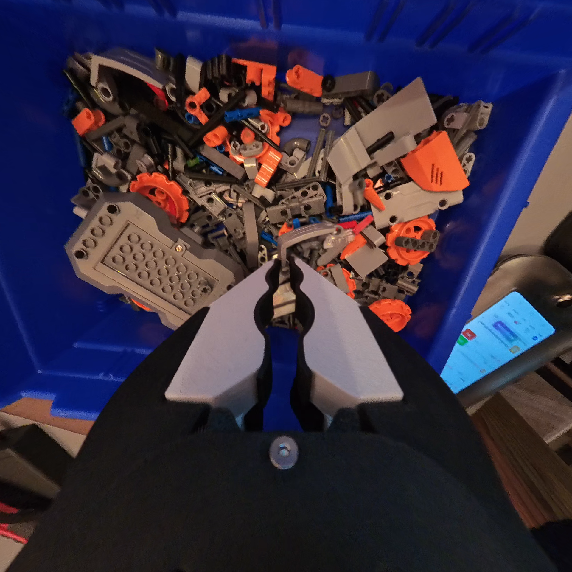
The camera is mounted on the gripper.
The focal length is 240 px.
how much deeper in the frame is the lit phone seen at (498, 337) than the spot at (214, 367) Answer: 5.3 inches
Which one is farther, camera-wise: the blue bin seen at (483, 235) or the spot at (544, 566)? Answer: the blue bin seen at (483, 235)
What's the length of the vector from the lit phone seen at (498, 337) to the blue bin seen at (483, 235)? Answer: 4.5 inches
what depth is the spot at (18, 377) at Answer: 5.8 inches
